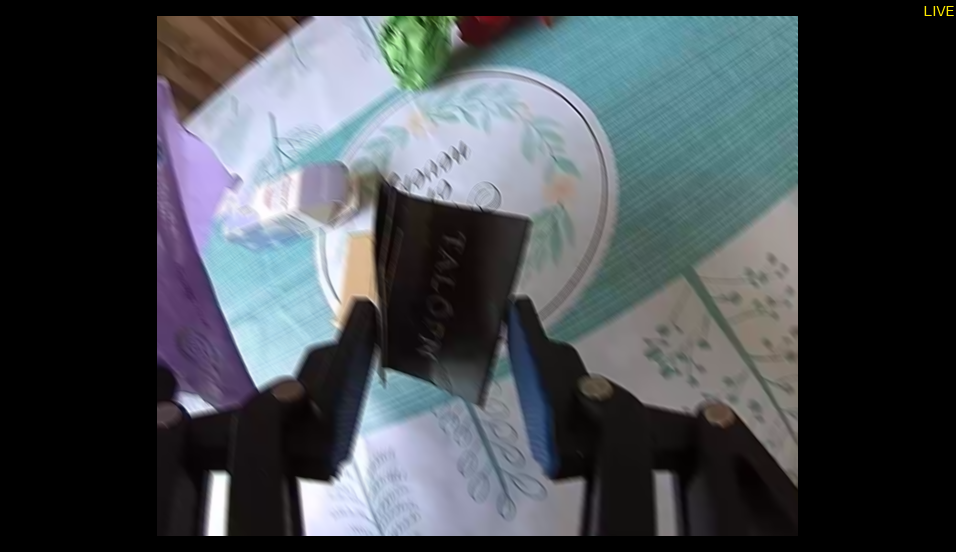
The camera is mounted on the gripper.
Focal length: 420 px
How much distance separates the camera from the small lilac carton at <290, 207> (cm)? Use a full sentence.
The camera sees the small lilac carton at <290, 207> at a depth of 25.4 centimeters.
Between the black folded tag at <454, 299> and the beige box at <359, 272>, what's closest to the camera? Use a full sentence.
Weighing the black folded tag at <454, 299> against the beige box at <359, 272> for camera distance, the nearer is the black folded tag.
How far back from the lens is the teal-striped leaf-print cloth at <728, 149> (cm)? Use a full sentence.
The distance from the camera to the teal-striped leaf-print cloth at <728, 149> is 19.5 centimeters.
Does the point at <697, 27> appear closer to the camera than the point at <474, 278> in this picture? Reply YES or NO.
NO
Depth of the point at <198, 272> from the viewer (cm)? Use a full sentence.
Measured from the camera, the point at <198, 272> is 12.3 centimeters away.
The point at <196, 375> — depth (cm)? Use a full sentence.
From the lens, the point at <196, 375> is about 14.1 centimeters away.
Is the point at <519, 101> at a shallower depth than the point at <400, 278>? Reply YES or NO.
NO
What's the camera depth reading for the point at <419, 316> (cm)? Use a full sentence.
The point at <419, 316> has a depth from the camera of 12.6 centimeters.
